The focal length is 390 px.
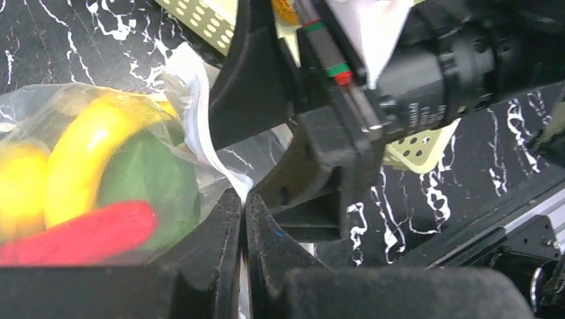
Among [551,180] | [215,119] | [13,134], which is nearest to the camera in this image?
[215,119]

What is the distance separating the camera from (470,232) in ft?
1.573

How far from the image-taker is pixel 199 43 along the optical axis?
0.353m

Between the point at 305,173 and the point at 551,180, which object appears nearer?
the point at 305,173

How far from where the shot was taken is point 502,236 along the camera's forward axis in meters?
0.496

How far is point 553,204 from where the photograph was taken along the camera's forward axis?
536mm

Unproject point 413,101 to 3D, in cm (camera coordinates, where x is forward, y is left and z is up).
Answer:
(16.5, -5.4, 2.4)

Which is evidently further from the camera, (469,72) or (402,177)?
(402,177)

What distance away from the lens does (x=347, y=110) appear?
133mm

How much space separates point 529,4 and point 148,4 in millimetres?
296

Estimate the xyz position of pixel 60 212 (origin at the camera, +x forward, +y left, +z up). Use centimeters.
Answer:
(23.2, 13.9, -3.3)

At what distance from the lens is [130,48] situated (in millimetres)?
330

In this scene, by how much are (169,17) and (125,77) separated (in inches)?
2.72

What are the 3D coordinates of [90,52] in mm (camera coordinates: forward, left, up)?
(317, 164, 92)

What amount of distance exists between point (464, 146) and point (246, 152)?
27.2 centimetres

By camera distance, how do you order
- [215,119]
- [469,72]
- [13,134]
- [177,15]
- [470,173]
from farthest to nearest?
[470,173] → [177,15] → [13,134] → [215,119] → [469,72]

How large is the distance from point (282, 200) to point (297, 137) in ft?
0.107

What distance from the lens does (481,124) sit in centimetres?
49.0

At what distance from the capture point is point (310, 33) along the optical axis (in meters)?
0.148

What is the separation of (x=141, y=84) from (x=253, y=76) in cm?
17.3

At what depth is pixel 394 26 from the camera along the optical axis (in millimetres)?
124

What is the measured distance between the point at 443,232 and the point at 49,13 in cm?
45.9

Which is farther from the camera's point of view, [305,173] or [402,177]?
[402,177]
